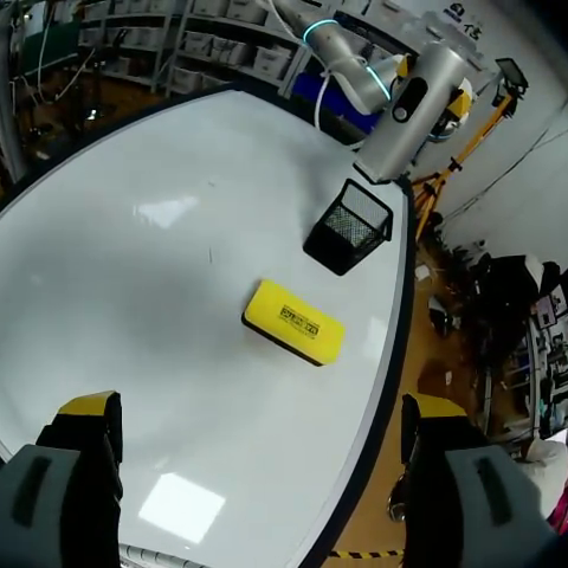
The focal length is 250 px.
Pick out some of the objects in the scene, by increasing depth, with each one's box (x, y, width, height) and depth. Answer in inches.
- black mesh pen holder: [303, 179, 90, 97]; 10.4 in
- yellow whiteboard eraser: [241, 280, 103, 86]; 10.5 in
- yellow tripod: [412, 92, 104, 151]; 54.2 in
- white storage bin: [202, 75, 25, 14]; 62.1 in

